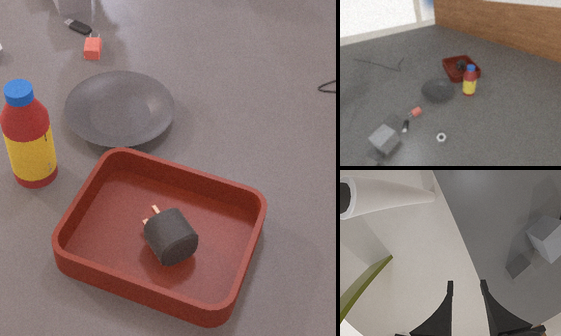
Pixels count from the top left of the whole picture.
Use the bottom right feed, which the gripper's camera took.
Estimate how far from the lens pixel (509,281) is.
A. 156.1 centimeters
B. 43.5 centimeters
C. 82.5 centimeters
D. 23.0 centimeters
D. 23.0 centimeters
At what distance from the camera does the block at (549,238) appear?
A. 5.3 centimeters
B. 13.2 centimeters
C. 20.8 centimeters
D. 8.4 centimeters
B. 13.2 centimeters
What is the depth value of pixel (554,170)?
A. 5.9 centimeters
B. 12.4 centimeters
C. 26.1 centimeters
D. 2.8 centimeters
B. 12.4 centimeters
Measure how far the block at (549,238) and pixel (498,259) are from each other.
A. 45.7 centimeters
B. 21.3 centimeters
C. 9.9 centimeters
C. 9.9 centimeters
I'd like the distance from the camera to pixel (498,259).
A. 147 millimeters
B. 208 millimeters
B. 208 millimeters
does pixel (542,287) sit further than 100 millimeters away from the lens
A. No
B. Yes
B. Yes
